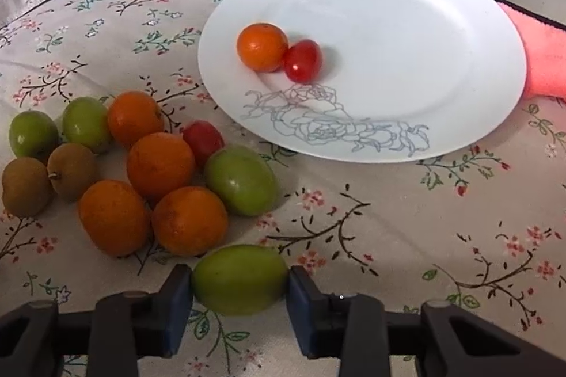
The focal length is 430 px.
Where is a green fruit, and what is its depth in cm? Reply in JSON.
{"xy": [241, 280], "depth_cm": 13.4}
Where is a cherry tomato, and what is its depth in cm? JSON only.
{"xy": [302, 58], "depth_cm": 23.3}
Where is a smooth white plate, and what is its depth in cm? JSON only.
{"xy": [423, 58], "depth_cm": 24.1}
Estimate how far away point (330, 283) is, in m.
0.176
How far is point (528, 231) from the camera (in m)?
0.179
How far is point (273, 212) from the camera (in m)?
0.197
